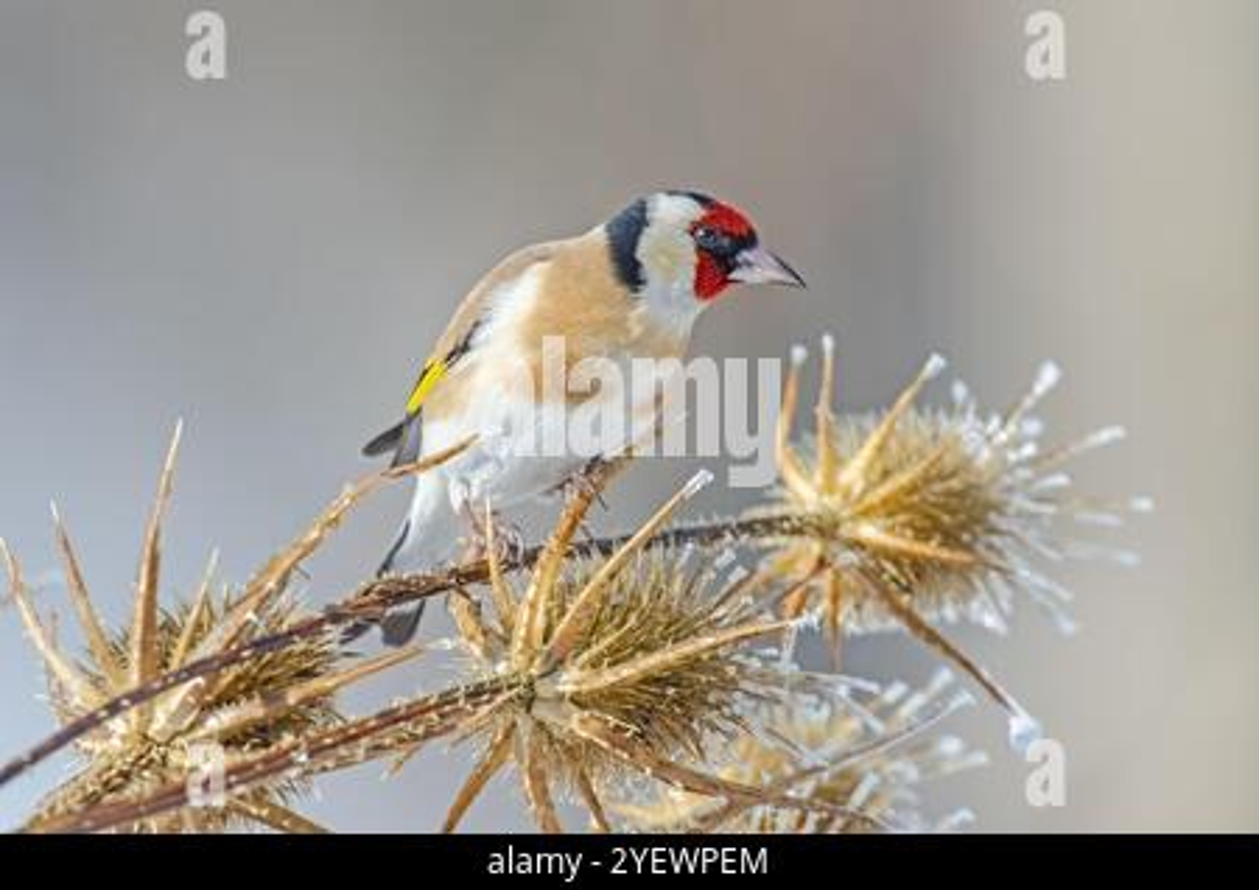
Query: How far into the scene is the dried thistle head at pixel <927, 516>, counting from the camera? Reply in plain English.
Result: From the viewpoint of this photo, the dried thistle head at pixel <927, 516> is 52.3 centimetres away.
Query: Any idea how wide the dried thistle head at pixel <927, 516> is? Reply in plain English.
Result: The real-world width of the dried thistle head at pixel <927, 516> is close to 5.4 centimetres.
